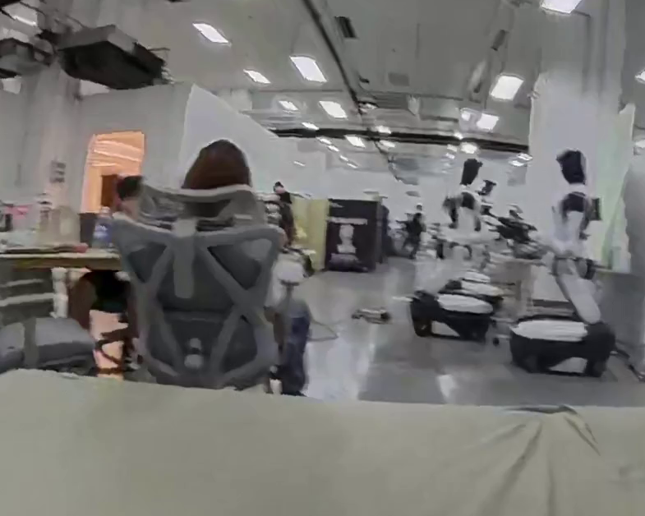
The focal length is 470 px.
Let me check the distance from the spot at pixel (x=528, y=344) to the spot at pixel (x=146, y=208). I need it in centimetres. Reply in plain English. -> 243 centimeters
Tell me how far it is between the spot at pixel (x=376, y=382) and the spot at pixel (x=615, y=140). I need it in centimetres. Reply in plain English. -> ~277 centimeters
Could you estimate how far the spot at pixel (x=528, y=344) is from the camera in centimetres? Reply in plain English. -> Its depth is about 274 centimeters.
